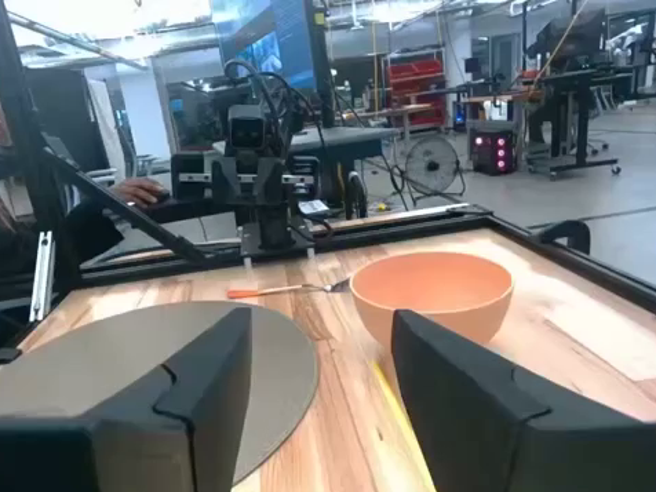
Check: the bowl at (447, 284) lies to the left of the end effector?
No.
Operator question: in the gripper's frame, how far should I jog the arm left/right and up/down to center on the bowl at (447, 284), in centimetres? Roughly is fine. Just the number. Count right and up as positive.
(16, -15)
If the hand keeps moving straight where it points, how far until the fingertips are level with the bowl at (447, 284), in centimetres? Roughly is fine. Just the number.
34
